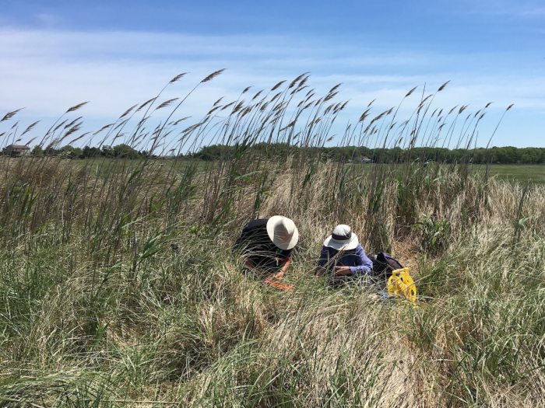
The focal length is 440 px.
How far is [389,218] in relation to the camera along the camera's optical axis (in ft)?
18.1

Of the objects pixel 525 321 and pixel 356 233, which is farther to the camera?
pixel 356 233

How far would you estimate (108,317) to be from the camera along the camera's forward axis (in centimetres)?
284

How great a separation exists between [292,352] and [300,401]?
0.29 metres

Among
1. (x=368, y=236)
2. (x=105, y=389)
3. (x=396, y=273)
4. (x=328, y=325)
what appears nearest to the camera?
(x=105, y=389)

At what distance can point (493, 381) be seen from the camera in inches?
98.5

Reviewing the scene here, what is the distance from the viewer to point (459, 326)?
304cm

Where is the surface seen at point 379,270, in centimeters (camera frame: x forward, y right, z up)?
(420, 102, -63)

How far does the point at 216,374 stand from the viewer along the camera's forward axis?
2254mm

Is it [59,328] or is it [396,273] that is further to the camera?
[396,273]

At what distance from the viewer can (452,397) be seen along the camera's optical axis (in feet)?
7.96

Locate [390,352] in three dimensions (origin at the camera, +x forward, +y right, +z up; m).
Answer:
(2.56, 0.69, -0.87)

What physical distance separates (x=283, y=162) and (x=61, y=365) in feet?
13.5

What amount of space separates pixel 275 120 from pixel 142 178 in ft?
6.22

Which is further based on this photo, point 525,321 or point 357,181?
point 357,181

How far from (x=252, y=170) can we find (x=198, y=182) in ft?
2.35

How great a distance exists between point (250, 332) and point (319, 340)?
471 mm

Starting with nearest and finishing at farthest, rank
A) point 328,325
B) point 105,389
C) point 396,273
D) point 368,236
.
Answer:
point 105,389
point 328,325
point 396,273
point 368,236

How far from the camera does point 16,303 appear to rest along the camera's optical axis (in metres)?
2.89

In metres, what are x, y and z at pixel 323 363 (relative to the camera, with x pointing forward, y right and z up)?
(2.27, 0.26, -0.82)

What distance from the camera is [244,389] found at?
87.5 inches

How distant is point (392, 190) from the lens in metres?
5.77

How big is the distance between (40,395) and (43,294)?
1045 mm
